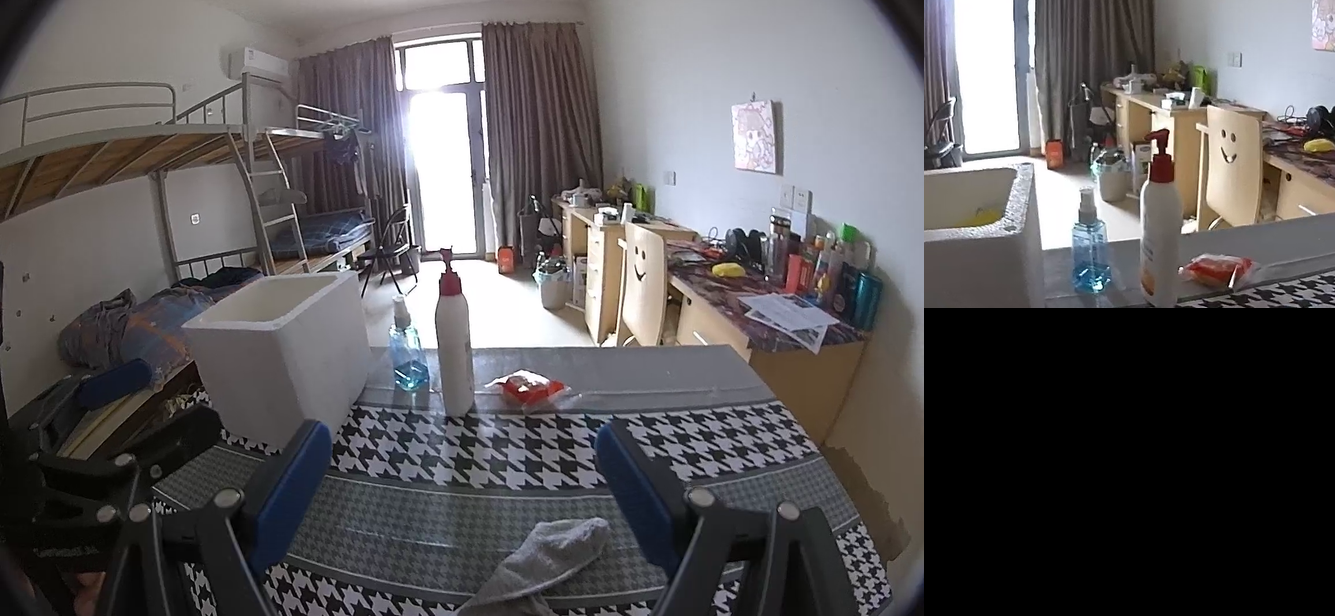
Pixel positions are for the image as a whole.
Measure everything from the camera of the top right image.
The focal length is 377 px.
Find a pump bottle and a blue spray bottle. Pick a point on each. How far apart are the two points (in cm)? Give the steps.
Pump bottle: at (1160, 231), depth ≈ 36.7 cm
Blue spray bottle: at (1090, 249), depth ≈ 40.9 cm
Offset across the image ≈ 7.8 cm
Depth offset = 40.9 - 36.7 = 4.2 cm
Straight-line distance = √(offset across the image² + depth offset²) = √(7.8² + 4.2²) = 8.9 cm
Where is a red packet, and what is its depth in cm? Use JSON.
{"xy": [1217, 268], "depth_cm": 43.7}
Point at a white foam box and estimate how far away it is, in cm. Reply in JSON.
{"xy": [945, 274], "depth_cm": 22.6}
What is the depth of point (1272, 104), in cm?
182.4
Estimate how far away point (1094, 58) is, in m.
3.355
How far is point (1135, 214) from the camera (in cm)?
236.3
